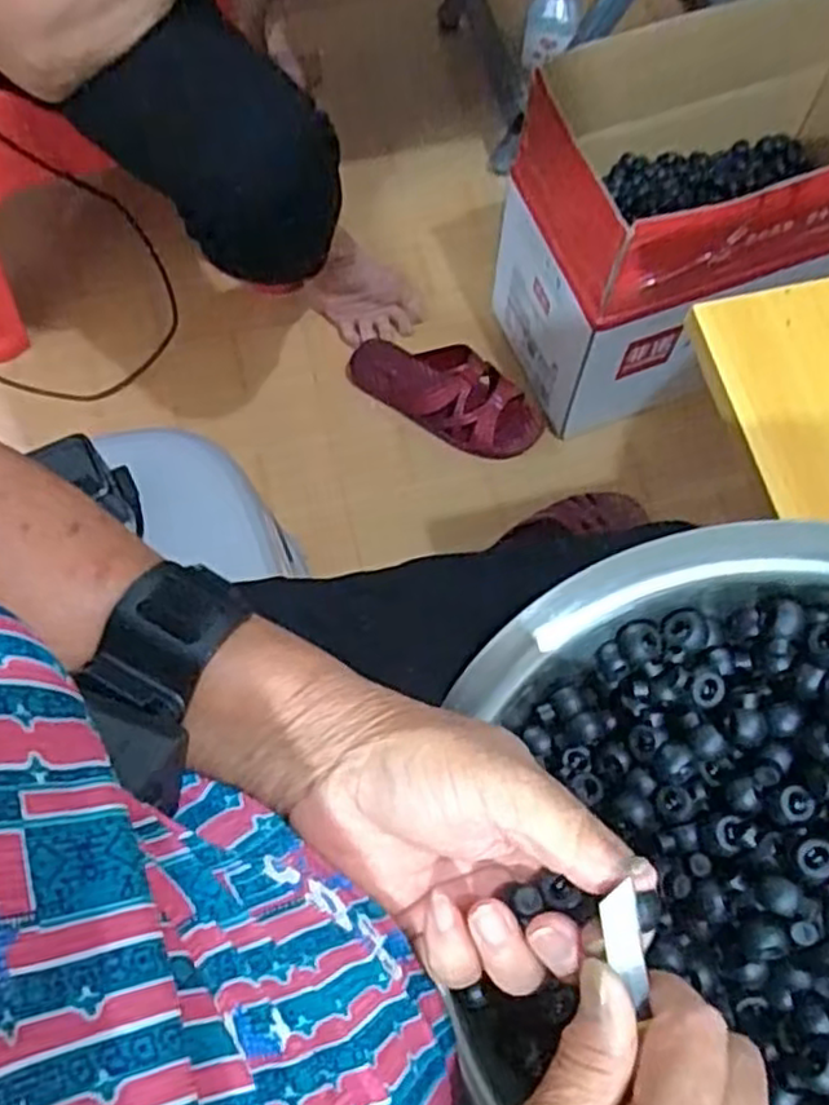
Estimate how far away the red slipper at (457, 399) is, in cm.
98.5
